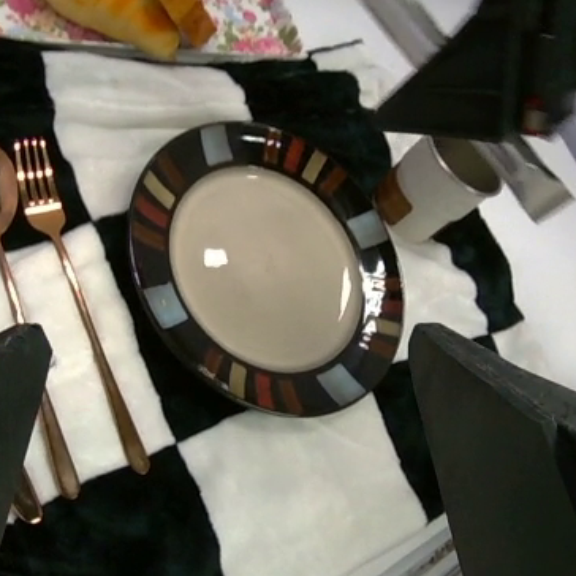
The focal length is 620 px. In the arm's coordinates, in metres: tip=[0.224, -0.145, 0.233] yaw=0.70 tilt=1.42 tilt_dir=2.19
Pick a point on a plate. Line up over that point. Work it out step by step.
Plate: at (265, 255)
Spot straight below the gripper: (40, 482)
Gap right in the image ≈ 0.132 m
Gap up in the image ≈ 0.167 m
Image right, in the arm's axes = (cos(yaw), sin(yaw)) = (cos(0.70), sin(0.70)) = (0.765, 0.644)
Image up, in the arm's axes = (-sin(yaw), cos(yaw)) = (-0.644, 0.765)
Move = gap right × image right + gap up × image up = 0.132 × (0.765, 0.644) + 0.167 × (-0.644, 0.765) = (-0.007, 0.213) m
Goal = tip + move = (0.224, -0.145) + (-0.007, 0.213) = (0.217, 0.068) m
Length of the move = √((-0.007)² + 0.213²) = 0.213 m
Lined up already (within 0.02 m)? 0.213 ≥ 0.02, so no
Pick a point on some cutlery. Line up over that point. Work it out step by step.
Cutlery: at (35, 176)
Spot straight below the gripper: (40, 482)
Gap right in the image ≈ -0.032 m
Gap up in the image ≈ 0.179 m
Image right, in the arm's axes = (cos(yaw), sin(yaw)) = (cos(0.70), sin(0.70)) = (0.765, 0.644)
Image up, in the arm's axes = (-sin(yaw), cos(yaw)) = (-0.644, 0.765)
Move = gap right × image right + gap up × image up = -0.032 × (0.765, 0.644) + 0.179 × (-0.644, 0.765) = (-0.140, 0.116) m
Goal = tip + move = (0.224, -0.145) + (-0.140, 0.116) = (0.084, -0.029) m
Length of the move = √((-0.140)² + 0.116²) = 0.182 m
Lined up already (within 0.02 m)? 0.182 ≥ 0.02, so no
